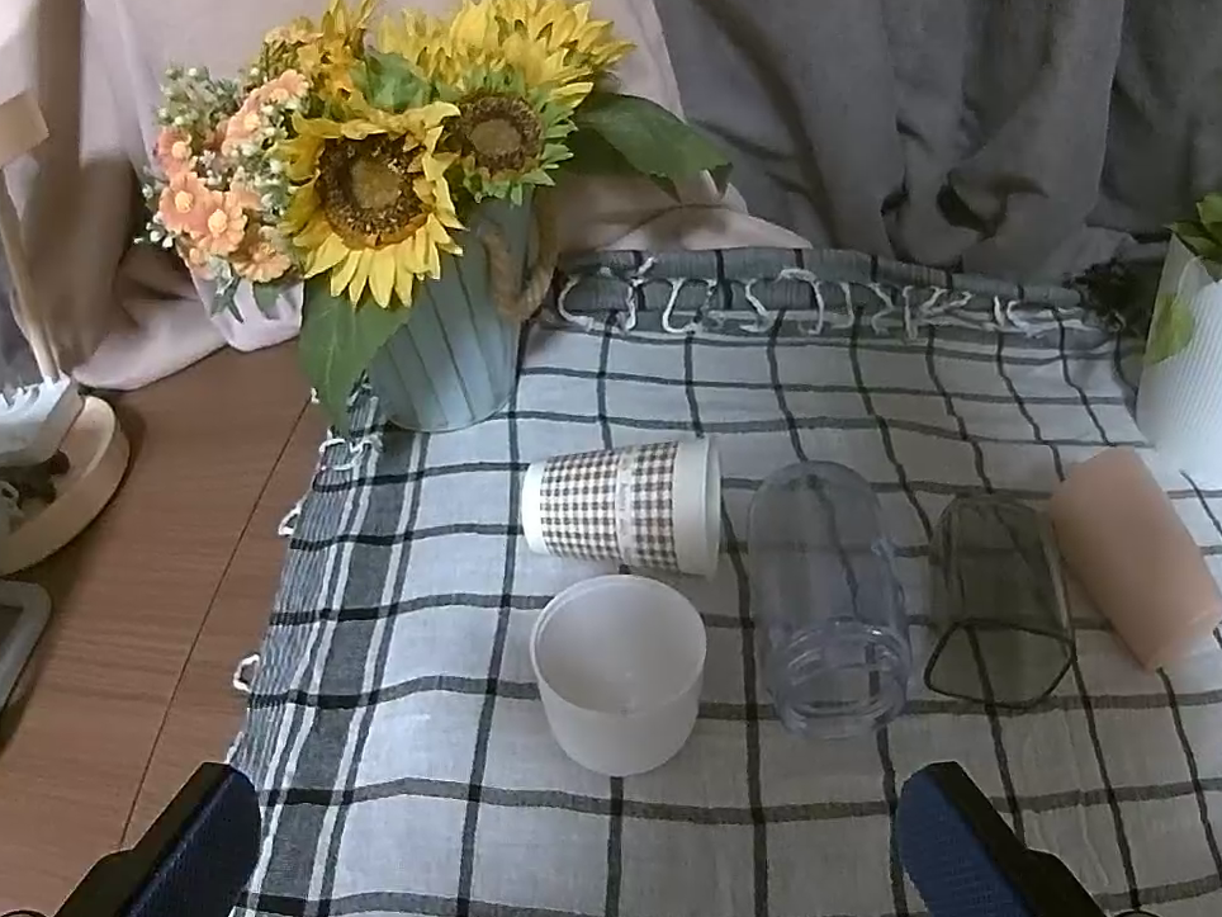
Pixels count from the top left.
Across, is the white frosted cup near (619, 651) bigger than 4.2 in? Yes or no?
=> no
